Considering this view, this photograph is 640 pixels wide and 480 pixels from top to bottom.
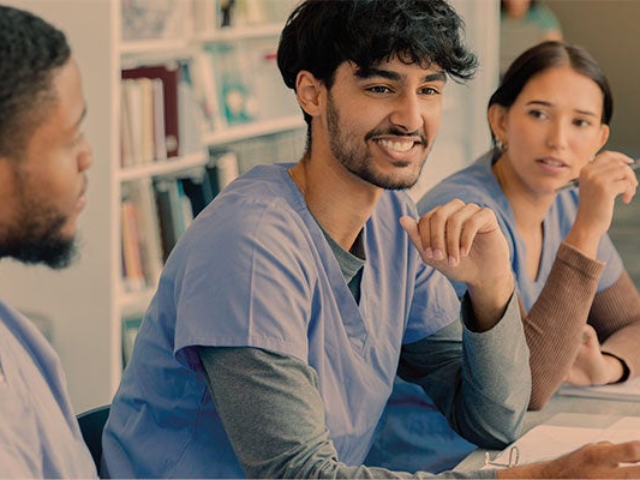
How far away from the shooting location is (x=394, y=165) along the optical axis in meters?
1.60

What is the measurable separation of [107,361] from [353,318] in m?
1.78

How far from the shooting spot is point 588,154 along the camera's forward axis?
2.31 metres

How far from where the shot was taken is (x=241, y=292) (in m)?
1.40

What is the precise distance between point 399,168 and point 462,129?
389 cm

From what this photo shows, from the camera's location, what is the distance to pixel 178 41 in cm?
366

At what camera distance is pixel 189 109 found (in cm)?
367

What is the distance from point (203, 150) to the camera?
12.3 ft

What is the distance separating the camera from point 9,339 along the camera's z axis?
102cm

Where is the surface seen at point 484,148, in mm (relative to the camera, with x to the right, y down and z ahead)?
(755, -421, 5546)

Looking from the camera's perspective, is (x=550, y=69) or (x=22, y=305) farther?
(x=22, y=305)

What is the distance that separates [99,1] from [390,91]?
1.69 m

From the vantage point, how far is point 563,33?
9.87 metres

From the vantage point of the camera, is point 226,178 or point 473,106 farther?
point 473,106

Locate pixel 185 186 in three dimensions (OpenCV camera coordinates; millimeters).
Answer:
(-423, -168, 3810)

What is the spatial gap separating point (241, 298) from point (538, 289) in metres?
0.96

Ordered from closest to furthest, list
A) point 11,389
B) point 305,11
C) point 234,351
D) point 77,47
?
point 11,389 → point 234,351 → point 305,11 → point 77,47

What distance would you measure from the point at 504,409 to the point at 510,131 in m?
0.75

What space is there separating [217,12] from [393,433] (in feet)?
7.81

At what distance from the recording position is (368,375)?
162 cm

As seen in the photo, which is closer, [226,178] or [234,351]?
[234,351]

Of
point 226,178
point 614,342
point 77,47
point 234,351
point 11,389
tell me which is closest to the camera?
point 11,389

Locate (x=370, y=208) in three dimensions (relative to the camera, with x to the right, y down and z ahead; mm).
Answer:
(69, -44, 1666)
